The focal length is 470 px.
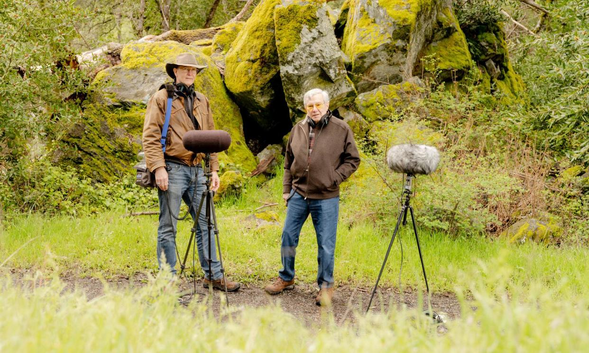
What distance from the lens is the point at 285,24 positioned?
8.79 m

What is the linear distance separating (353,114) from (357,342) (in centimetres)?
761

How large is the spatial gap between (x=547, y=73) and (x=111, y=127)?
8521 millimetres

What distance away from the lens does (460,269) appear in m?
5.69

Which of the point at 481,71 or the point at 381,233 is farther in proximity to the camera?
the point at 481,71

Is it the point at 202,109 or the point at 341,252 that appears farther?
the point at 341,252

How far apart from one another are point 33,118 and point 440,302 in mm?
6172

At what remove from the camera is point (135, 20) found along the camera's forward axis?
651 inches

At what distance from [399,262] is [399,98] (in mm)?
4621

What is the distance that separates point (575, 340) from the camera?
1841 mm

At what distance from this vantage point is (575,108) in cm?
704

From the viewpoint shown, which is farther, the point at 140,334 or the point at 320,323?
the point at 320,323

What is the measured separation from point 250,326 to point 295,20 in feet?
24.5

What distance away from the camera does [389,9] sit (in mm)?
10023

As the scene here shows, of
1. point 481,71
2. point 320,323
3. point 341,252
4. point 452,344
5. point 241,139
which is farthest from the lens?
point 481,71

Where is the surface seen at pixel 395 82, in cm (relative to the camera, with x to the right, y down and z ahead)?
(214, -200, 1006)

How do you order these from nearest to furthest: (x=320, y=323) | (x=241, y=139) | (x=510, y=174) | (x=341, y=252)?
1. (x=320, y=323)
2. (x=341, y=252)
3. (x=510, y=174)
4. (x=241, y=139)

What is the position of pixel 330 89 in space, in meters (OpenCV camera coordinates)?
(0.67, -1.62, 8.84)

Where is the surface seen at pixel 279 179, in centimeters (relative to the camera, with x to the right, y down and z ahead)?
(-29, 6, 907)

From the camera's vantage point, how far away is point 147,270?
18.2 ft

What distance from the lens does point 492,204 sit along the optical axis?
7121 millimetres

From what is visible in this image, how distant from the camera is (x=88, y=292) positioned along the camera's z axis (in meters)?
4.92

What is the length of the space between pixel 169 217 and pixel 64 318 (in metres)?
2.43
